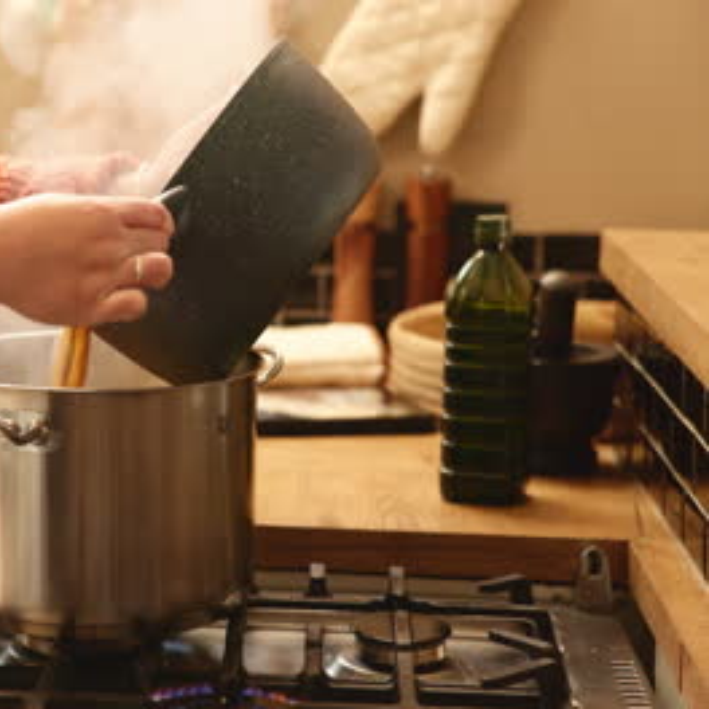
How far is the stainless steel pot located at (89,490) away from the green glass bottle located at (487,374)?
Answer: Roughly 21.1 inches
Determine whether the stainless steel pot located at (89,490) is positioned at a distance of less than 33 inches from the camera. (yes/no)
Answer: No
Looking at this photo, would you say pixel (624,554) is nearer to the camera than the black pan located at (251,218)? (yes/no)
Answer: No
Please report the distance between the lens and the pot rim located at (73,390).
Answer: Roughly 69.8 inches
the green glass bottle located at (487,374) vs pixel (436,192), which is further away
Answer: Pixel (436,192)
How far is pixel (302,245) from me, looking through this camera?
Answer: Roughly 69.2 inches
